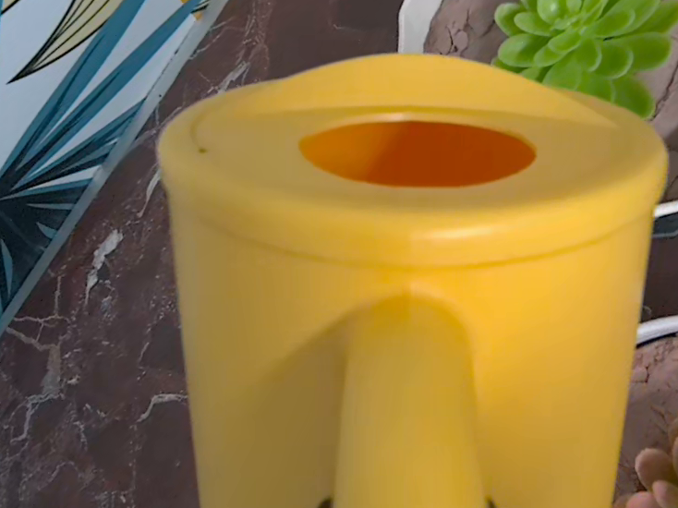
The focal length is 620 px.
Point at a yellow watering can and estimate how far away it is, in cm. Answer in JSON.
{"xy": [413, 205], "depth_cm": 8.3}
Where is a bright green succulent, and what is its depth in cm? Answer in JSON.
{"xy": [591, 20], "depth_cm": 21.1}
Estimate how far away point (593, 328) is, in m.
0.10
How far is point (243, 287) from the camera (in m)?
0.09
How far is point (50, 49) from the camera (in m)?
0.41
